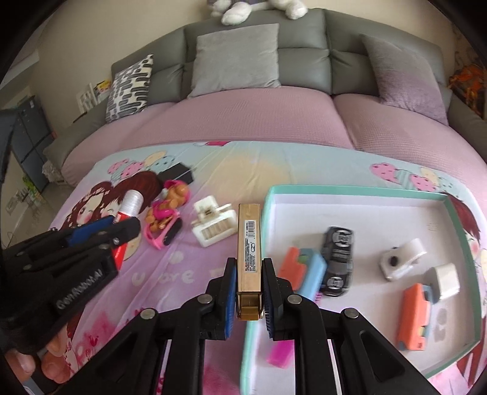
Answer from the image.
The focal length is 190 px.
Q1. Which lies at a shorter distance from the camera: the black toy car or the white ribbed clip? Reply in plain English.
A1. The black toy car is the nearer one.

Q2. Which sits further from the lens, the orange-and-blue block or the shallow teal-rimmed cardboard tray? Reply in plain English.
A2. The farther one is the shallow teal-rimmed cardboard tray.

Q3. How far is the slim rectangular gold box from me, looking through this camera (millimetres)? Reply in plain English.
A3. Roughly 113 millimeters from the viewpoint.

